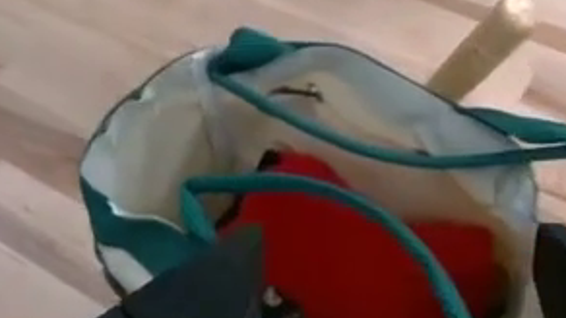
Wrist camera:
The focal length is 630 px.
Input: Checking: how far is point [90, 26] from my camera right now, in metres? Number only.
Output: 0.470
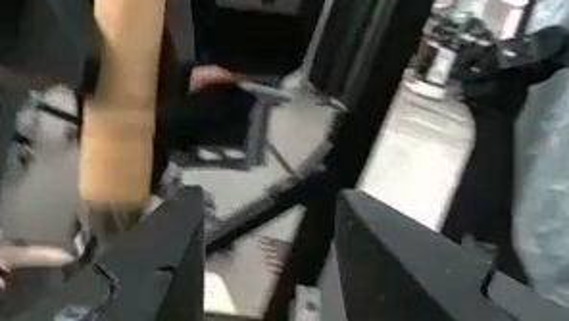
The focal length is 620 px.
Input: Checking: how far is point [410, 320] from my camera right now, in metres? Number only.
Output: 0.081
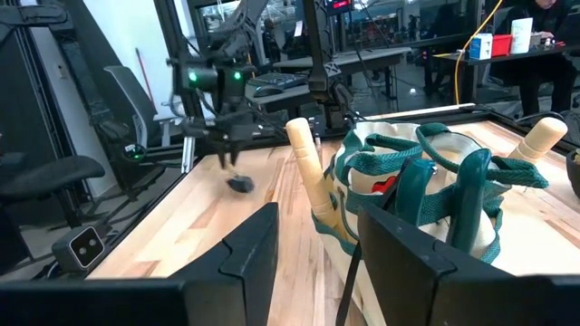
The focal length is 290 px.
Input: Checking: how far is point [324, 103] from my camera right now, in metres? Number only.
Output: 0.737
